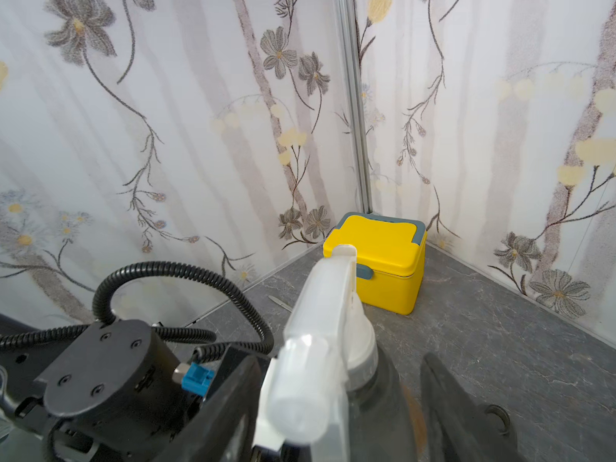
The spot at pixel 490,353 is at a depth of 476mm.
The spot at pixel 194,366 is at a depth of 157mm.
The spot at pixel 176,105 is at a depth of 586mm.
The spot at pixel 36,44 is at a depth of 473mm.
The spot at pixel 71,139 is at a depth of 536mm.
The spot at pixel 176,67 is at a depth of 561mm.
